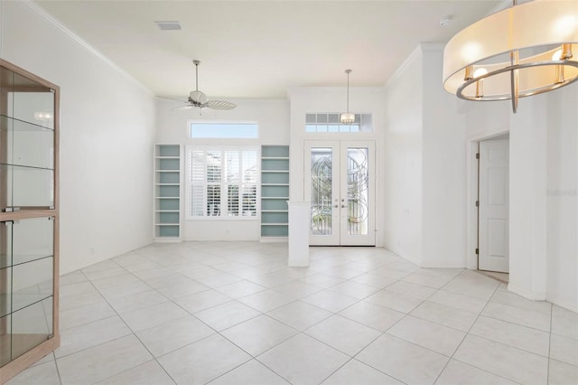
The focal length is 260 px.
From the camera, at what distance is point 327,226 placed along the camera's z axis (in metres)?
6.14

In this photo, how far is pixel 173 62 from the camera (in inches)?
194

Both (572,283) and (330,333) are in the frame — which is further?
(572,283)

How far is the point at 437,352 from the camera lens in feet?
6.69

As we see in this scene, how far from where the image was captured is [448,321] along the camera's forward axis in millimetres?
2541

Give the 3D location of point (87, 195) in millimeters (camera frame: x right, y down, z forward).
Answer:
(-3470, 54, 4449)

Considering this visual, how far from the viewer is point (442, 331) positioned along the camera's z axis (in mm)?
2352

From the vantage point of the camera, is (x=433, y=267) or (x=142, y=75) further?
(x=142, y=75)

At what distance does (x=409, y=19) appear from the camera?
143 inches

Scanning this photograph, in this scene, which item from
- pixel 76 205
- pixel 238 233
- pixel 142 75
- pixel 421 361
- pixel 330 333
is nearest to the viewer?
pixel 421 361

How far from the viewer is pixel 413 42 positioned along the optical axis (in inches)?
166

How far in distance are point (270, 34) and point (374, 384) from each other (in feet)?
14.6

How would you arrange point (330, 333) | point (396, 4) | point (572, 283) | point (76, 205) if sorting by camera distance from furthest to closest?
point (76, 205)
point (396, 4)
point (572, 283)
point (330, 333)

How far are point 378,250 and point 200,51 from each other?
17.2 ft

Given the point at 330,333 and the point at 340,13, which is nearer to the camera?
the point at 330,333

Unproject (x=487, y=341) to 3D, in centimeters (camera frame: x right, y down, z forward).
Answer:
(167, 125, 219)

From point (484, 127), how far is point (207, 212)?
610cm

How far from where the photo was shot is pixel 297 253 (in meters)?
4.47

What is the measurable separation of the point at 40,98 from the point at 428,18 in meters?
4.57

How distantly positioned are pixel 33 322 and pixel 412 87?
19.1 ft

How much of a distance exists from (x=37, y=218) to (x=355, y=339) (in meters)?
2.75

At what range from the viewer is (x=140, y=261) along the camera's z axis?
4.82 meters

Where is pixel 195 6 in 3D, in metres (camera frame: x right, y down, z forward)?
(-1.23, -2.45, 3.41)
